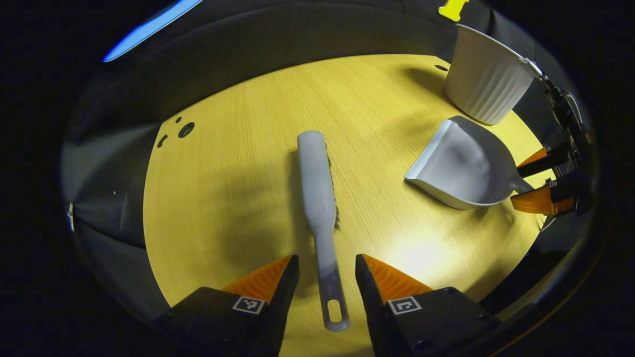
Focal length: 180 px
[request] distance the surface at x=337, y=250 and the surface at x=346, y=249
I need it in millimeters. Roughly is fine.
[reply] 12
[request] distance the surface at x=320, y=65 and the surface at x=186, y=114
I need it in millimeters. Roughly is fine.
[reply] 417
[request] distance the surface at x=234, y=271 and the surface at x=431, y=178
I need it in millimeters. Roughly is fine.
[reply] 349
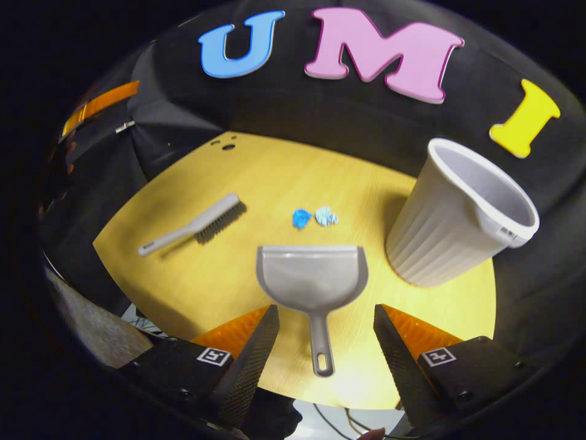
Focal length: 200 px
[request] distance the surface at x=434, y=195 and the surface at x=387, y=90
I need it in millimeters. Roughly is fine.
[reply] 386
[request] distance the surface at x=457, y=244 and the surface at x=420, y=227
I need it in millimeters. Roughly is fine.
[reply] 68
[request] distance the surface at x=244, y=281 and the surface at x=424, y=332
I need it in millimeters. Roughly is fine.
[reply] 316
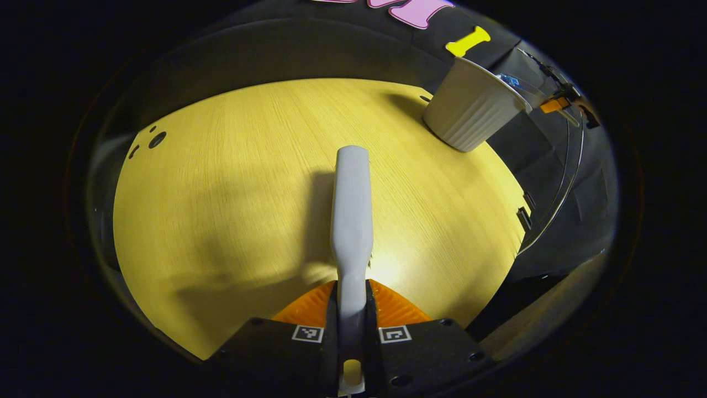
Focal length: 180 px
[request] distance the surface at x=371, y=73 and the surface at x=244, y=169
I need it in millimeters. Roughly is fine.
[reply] 390
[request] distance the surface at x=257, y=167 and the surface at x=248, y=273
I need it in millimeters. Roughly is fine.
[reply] 133
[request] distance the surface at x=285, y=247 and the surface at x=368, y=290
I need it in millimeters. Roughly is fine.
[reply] 90
